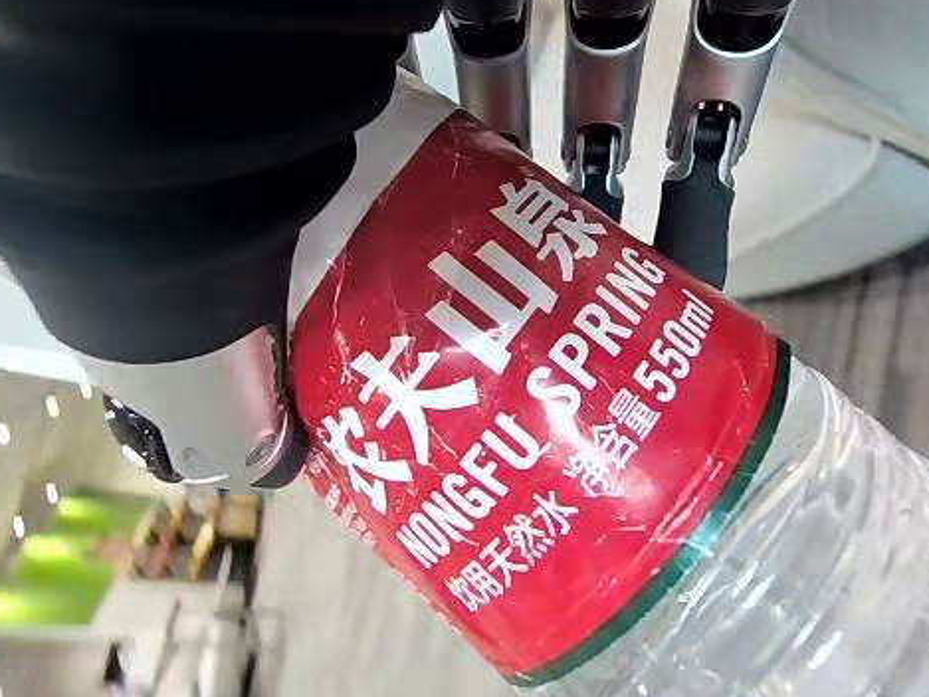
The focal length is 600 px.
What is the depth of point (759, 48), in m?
0.12
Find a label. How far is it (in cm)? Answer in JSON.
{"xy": [539, 410], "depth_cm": 8.2}
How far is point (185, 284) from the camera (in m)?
0.06
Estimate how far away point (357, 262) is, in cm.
8.9
